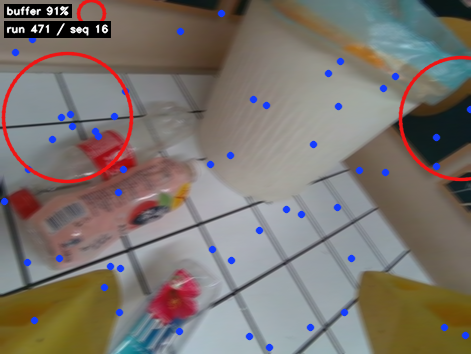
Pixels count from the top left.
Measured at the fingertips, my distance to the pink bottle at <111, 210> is 23.8 centimeters.
